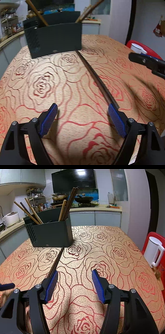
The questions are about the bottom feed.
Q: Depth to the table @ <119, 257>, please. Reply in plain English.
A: Approximately 0.250m.
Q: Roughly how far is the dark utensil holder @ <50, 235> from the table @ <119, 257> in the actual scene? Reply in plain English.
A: Best guess: 0.281m.
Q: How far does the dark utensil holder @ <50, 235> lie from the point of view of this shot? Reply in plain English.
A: 0.298m or so.
